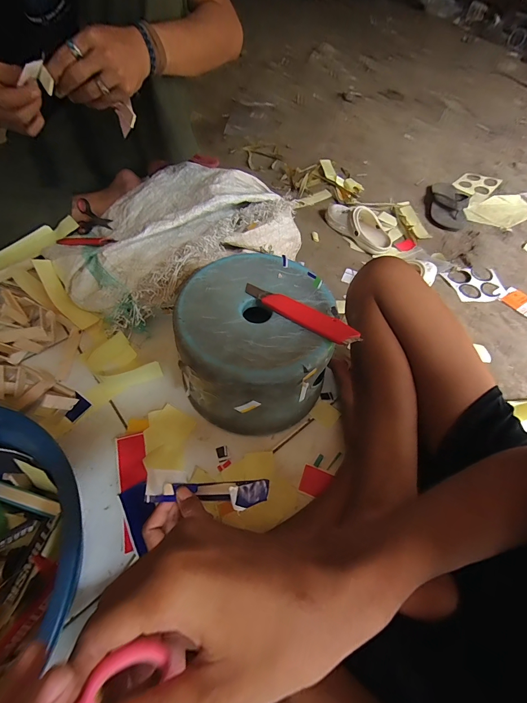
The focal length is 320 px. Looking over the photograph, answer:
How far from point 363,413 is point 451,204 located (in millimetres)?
945

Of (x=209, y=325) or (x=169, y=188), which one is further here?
(x=169, y=188)

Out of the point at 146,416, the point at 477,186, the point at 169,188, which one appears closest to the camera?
the point at 146,416

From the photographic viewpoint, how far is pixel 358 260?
0.933 meters

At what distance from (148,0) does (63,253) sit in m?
0.417

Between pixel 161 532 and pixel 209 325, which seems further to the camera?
pixel 209 325

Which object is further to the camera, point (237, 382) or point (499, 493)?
point (237, 382)

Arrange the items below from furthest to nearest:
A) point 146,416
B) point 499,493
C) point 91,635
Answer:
point 146,416
point 499,493
point 91,635

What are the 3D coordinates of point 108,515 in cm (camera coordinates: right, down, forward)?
(-21.4, 22.6, 44.1)

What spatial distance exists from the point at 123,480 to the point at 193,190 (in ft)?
1.823

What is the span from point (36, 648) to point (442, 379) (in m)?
0.494

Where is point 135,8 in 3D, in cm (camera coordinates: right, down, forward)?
(-19.0, -50.7, 47.3)

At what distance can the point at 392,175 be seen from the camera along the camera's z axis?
124.5cm

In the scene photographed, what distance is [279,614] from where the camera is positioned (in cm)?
14.6

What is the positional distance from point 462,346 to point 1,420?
625 mm

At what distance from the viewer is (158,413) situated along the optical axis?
0.516 metres

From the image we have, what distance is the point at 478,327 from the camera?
775mm

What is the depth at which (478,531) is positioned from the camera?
24.1cm

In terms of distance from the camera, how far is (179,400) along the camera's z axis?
0.540 metres

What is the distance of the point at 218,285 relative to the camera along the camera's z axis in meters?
0.464

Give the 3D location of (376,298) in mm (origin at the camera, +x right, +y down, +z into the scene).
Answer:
(180, -84, 508)

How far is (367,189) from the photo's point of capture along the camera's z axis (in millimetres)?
1144

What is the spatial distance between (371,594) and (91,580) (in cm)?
40.6
